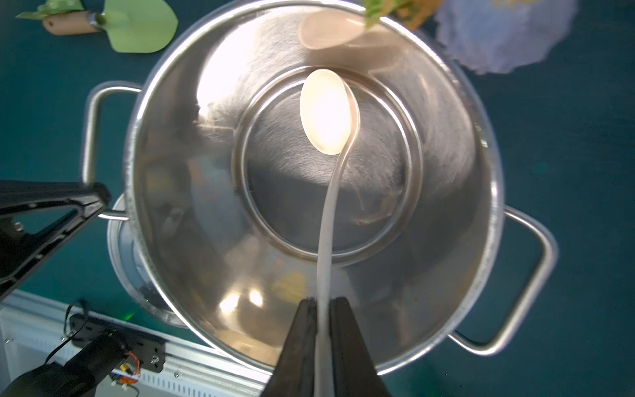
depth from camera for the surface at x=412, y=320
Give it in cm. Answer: About 18.7 cm.
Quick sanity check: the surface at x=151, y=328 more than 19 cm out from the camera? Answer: Yes.
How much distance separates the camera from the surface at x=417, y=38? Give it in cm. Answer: About 13.0 cm.
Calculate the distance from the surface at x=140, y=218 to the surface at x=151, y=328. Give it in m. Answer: About 0.383 m.
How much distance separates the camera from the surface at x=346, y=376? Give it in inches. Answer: About 2.3 in.
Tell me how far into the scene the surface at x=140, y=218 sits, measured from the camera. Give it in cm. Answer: About 17.4 cm.
